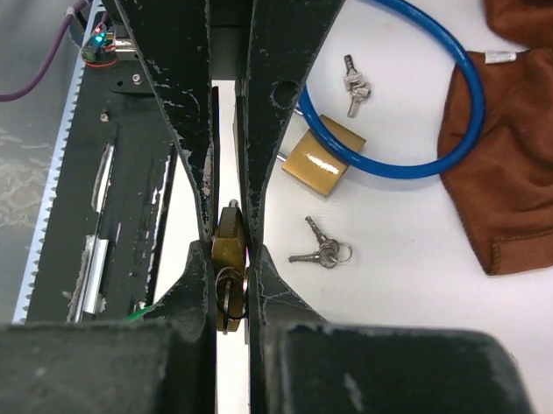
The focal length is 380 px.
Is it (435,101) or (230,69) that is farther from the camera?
(435,101)

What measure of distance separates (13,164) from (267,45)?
39.1 centimetres

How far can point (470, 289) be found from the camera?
33.5 cm

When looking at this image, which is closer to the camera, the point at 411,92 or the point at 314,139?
the point at 314,139

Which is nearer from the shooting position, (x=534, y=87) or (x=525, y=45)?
(x=534, y=87)

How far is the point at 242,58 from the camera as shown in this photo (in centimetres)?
10.8

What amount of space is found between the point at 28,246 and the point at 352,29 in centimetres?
39.7

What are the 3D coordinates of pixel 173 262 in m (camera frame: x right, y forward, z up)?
(-0.096, 0.347, -0.052)

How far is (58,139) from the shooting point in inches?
14.91

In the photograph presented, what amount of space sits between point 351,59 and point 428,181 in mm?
145

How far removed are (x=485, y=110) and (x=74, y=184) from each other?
40.1 centimetres

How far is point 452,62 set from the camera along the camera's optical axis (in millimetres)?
391

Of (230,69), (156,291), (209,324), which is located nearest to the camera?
(209,324)

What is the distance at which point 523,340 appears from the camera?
32.5cm

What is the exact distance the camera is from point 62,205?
14.14 inches

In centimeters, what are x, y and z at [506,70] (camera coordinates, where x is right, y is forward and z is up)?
(21.6, 37.9, 12.9)

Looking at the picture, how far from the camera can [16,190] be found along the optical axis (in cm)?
36.5

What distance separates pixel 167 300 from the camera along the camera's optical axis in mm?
87

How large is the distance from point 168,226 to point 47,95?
20.9cm

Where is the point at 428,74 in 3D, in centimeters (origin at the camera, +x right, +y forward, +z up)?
(14.8, 38.8, 13.1)

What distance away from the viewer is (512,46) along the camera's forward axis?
0.39 meters

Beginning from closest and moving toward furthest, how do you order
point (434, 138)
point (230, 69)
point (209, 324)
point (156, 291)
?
1. point (209, 324)
2. point (230, 69)
3. point (156, 291)
4. point (434, 138)

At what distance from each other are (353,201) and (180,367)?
33.0 cm
